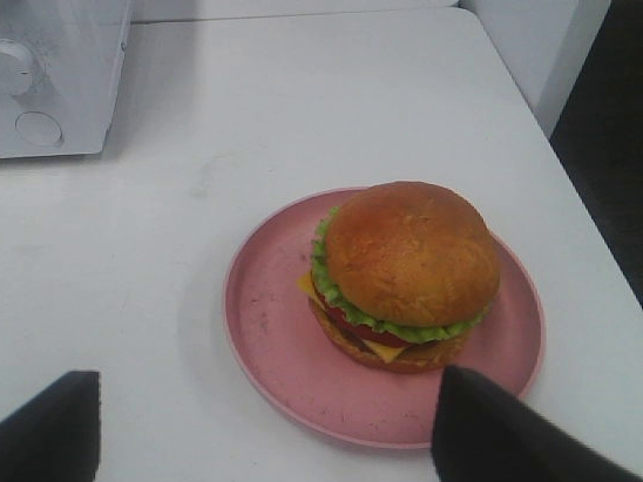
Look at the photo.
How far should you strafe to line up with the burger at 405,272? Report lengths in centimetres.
Right by 8 centimetres
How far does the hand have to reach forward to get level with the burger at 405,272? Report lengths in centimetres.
20 centimetres
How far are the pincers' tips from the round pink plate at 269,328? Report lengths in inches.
11 inches
